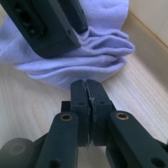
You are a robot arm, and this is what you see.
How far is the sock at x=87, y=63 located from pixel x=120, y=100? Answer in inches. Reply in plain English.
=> The distance separating the sock at x=87, y=63 and pixel x=120, y=100 is roughly 1.6 inches.
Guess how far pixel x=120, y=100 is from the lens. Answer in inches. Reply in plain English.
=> From the viewpoint of this photo, pixel x=120, y=100 is 4.5 inches away.
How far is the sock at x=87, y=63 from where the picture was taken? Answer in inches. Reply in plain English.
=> The range from the camera to the sock at x=87, y=63 is 3.5 inches.
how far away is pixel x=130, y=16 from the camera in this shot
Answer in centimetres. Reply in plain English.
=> From the viewpoint of this photo, pixel x=130, y=16 is 14.8 centimetres away.
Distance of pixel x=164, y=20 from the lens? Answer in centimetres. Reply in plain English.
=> Relative to the camera, pixel x=164, y=20 sits at a depth of 11.9 centimetres.
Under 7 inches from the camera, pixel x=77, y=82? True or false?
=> True.
